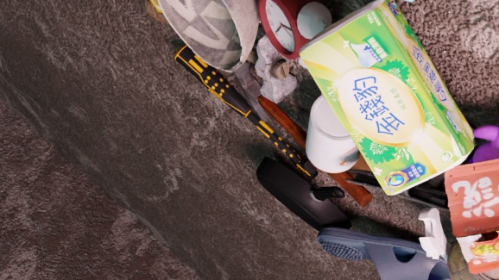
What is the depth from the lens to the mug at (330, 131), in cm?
113.1
